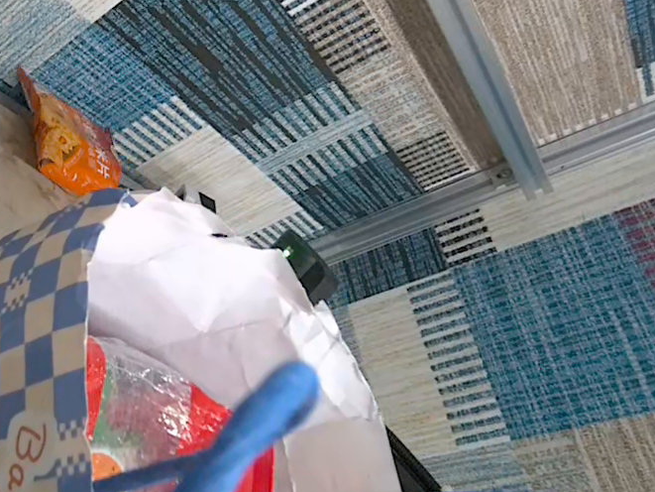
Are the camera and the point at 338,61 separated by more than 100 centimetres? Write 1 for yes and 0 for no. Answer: 0
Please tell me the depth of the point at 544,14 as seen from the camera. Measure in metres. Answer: 0.771 metres.
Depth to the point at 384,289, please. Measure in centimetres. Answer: 105.2 centimetres.
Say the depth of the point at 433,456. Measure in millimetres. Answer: 960 millimetres.
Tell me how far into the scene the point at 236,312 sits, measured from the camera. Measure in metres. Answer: 0.333 metres.
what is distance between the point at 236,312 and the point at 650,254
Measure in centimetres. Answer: 72.5 centimetres.
